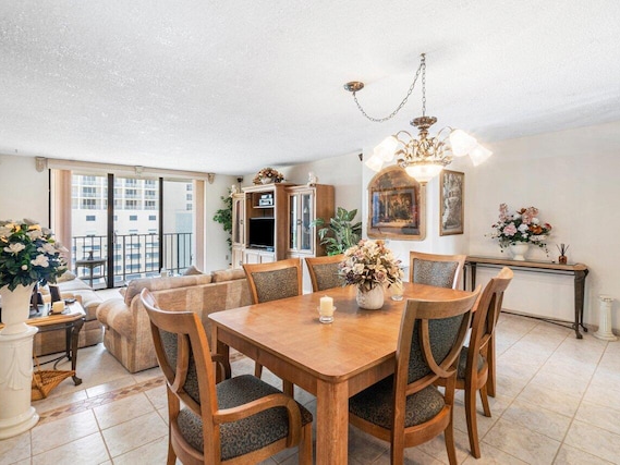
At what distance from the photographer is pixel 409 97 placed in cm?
275

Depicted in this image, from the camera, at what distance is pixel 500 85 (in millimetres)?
2515

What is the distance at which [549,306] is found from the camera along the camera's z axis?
4.02m

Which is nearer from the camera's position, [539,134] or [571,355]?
[571,355]

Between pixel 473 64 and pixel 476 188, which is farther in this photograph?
pixel 476 188

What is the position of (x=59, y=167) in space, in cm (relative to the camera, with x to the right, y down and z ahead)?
(-416, -109, 549)

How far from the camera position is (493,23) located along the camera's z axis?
173cm

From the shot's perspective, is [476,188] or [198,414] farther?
[476,188]

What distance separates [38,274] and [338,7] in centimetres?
231

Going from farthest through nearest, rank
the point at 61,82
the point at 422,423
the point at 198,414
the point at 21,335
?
the point at 61,82
the point at 21,335
the point at 422,423
the point at 198,414

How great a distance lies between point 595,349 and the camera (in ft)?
10.7

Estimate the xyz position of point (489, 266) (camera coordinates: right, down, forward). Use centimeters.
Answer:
(244, 46, 444)

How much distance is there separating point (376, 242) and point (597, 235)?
3200mm

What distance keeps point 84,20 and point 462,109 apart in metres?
2.91

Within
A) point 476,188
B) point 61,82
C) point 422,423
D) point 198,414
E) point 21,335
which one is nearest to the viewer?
point 198,414

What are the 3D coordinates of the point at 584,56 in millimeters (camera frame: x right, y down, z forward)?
(1728, -1111, 2056)

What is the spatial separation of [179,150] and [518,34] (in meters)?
4.37

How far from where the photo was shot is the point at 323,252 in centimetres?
535

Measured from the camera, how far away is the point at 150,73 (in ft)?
7.66

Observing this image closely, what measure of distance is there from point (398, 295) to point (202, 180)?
5.94 metres

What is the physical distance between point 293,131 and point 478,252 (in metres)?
3.00

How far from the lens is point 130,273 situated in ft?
22.8

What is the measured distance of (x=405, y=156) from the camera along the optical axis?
2381 mm
